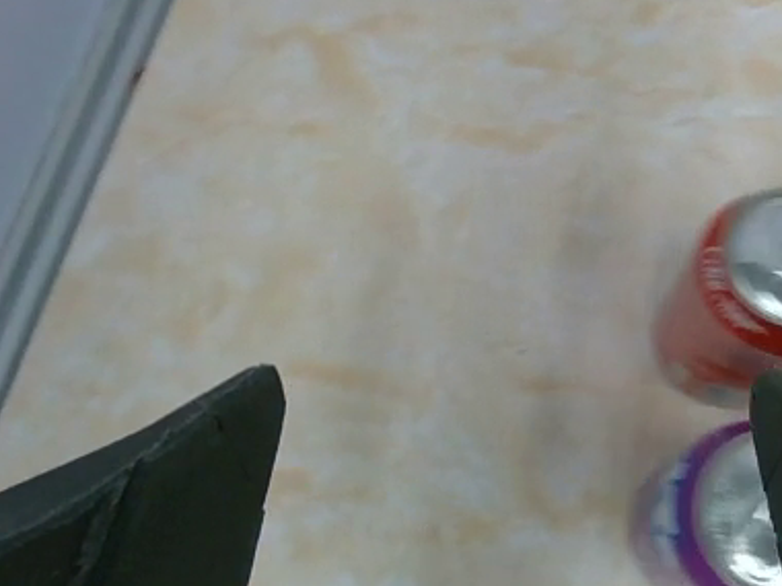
**Question:** What left-right shift would put the TCP in line with the beverage at (778,274), in mm? Answer in JSON. Use signs: + is right.
**Answer:** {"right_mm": 90}

**Question:** How far ahead of your fingertips is the beverage at (778,274), counting only the way the gripper faces, in mm? Answer in JSON.
**Answer:** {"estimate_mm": 101}

